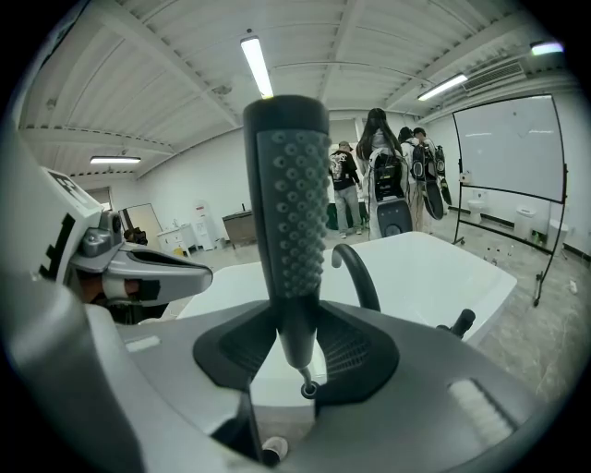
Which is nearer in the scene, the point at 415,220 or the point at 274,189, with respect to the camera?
the point at 274,189

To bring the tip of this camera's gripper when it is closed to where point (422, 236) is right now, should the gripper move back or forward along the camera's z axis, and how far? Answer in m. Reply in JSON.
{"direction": "forward", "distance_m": 0.620}

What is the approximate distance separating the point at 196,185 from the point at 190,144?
1.01 metres

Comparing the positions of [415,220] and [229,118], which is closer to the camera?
[415,220]

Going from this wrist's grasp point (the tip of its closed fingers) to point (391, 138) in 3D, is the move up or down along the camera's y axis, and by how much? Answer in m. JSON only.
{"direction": "up", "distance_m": 0.797}

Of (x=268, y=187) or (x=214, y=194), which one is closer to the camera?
(x=268, y=187)

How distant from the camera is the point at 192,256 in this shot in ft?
10.03

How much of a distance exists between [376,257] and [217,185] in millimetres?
3404

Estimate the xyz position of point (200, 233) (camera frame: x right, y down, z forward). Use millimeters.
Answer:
(-2342, -29, 2988)

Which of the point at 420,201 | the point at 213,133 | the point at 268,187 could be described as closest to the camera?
the point at 268,187

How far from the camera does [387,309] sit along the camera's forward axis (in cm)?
74.8

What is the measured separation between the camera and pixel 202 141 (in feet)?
8.41

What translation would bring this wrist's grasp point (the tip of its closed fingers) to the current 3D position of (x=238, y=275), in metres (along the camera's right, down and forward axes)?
(-0.367, 0.208, 0.720)

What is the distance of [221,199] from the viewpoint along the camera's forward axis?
298.3 centimetres

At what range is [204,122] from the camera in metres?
2.10

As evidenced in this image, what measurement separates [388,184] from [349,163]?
3.983ft

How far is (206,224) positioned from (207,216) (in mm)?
196

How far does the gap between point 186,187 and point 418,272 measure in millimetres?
4369

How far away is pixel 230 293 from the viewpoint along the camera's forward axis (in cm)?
79.6

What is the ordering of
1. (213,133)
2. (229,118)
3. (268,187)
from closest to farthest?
1. (268,187)
2. (229,118)
3. (213,133)

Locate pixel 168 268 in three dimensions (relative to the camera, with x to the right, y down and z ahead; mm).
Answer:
(-114, 30, 96)

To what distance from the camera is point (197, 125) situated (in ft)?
6.84

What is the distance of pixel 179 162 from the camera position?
268.2 centimetres

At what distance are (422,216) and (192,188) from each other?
4400mm

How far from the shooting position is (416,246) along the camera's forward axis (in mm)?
735

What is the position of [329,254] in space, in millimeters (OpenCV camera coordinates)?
(183, 118, 807)

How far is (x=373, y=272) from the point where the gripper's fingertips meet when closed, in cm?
86.7
